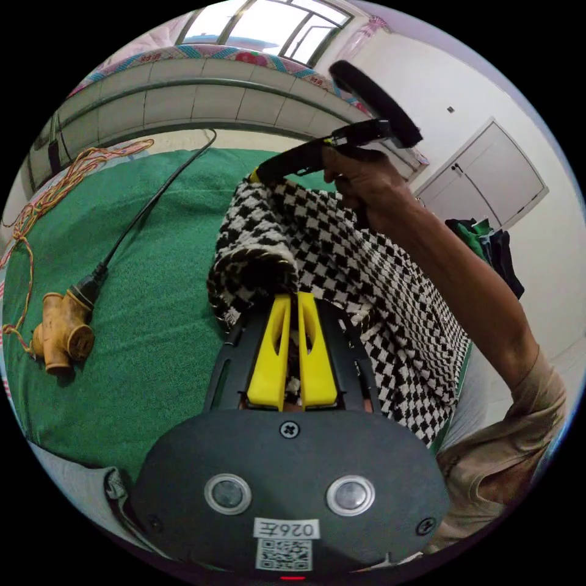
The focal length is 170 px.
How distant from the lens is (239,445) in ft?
0.131

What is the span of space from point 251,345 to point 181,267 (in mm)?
122

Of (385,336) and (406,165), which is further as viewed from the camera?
(406,165)

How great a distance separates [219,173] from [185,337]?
234 mm

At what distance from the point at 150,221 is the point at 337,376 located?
0.235 m

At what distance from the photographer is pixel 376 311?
7.54 inches

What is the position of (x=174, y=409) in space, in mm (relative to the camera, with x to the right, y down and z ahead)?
(-97, 88, 99)

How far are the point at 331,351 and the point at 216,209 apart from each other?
210mm

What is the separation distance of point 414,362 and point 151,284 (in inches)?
12.25

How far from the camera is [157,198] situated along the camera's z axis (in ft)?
0.490

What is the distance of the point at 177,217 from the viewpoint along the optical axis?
16.1 cm

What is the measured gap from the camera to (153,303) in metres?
0.123

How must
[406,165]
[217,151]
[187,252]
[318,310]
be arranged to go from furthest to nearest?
[406,165] > [217,151] > [187,252] > [318,310]

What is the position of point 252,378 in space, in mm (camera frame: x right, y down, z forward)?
(-19, 35, 69)

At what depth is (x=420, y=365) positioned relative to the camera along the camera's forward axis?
0.594 feet

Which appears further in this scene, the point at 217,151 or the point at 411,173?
the point at 411,173

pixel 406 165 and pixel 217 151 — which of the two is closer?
pixel 217 151

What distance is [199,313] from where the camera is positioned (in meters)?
0.137

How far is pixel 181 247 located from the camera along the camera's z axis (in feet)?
0.499

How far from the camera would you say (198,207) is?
0.176 meters

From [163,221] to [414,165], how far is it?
2.527 m

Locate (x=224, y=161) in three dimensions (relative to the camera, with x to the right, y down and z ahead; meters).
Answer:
(-0.118, -0.228, 0.217)

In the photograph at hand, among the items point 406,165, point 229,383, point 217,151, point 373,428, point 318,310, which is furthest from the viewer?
point 406,165
